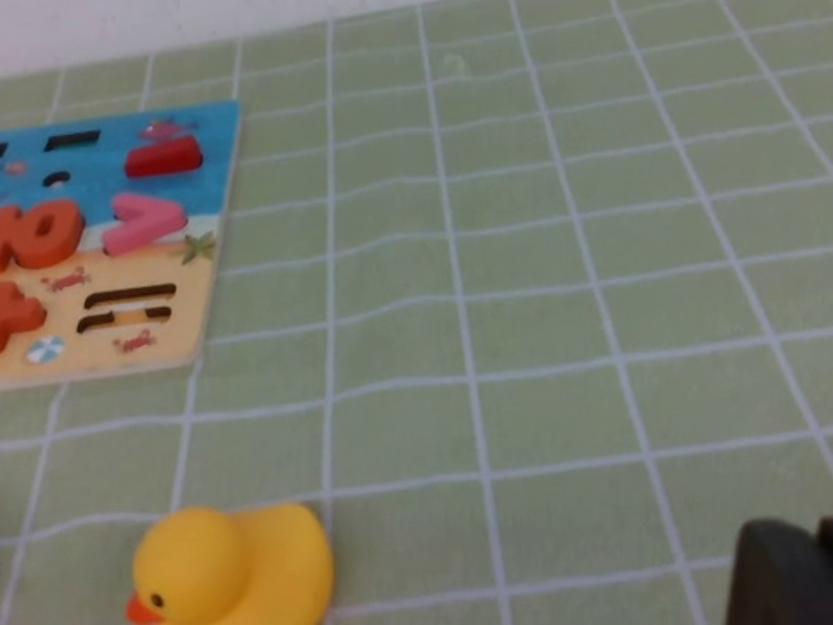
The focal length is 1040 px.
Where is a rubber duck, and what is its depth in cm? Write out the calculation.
Pixel: (234, 584)
Edges: (131, 596), (331, 589)
Size in pixels = √((331 - 131)² + (596 - 589)²) = 200 px
Physical size ≈ 5.3 cm
Distance from the camera = focal length · physical size / size in pixels = 1040 · 5.3 / 200 = 27.6 cm
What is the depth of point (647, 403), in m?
0.324
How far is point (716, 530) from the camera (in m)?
0.287
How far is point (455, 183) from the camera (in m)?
0.426
